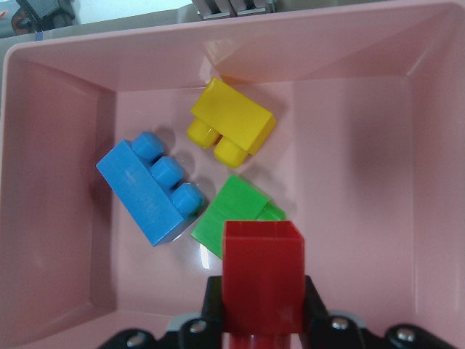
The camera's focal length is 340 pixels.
In this picture, how far from the camera is the blue block at pixel <142, 178> (cm)?
29.2
To grasp the blue block at pixel <142, 178>, what opening width is needed (cm)?
5.9
Before I go further, how long is the red block at pixel <264, 273> (cm)?
4.5
What is the depth value of the green block at pixel <237, 201> (cm)?
27.3
What's the minimum gripper opening that fits around the red block at pixel <264, 273> (cm)?
3.2
Longest side of the blue block at pixel <142, 178> — how long (cm)?
9.5
